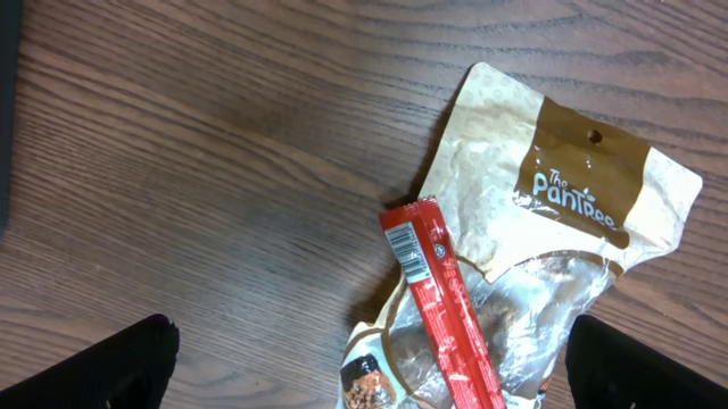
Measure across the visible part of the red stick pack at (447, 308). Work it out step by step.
Physical span: about 2.7 cm
Endpoints: (424, 319), (469, 300)
Span in the image = sqrt((469 - 424)^2 + (319 - 300)^2) = 49 px
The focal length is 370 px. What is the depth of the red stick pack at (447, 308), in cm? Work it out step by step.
Distance = focal length * physical span / span in the image = 370 * 2.7 / 49 = 20.4 cm
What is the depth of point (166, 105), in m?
0.202
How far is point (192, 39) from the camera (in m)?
0.192
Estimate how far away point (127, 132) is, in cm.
20.6
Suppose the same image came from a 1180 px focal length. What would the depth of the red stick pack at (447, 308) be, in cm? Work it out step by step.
Distance = focal length * physical span / span in the image = 1180 * 2.7 / 49 = 65.0 cm
